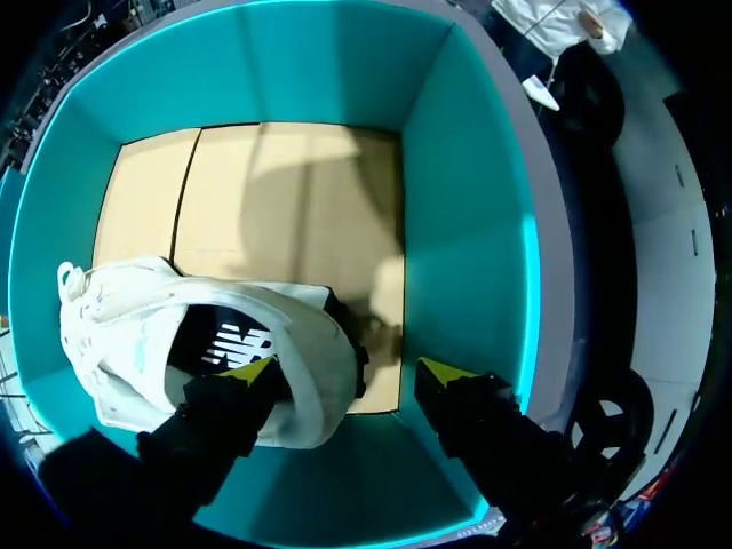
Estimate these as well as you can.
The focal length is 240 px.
viewer distance to the surface at x=279, y=208 (centimeters): 19
sensor-to-surface at x=533, y=336 distance (centimeters): 7
the surface at x=305, y=158 depth estimate (centimeters): 20
shallower of the surface at x=499, y=88 and the surface at x=370, y=252: surface at x=370, y=252
nearest pick (the surface at x=324, y=104, the surface at x=172, y=312): surface at x=172, y=312
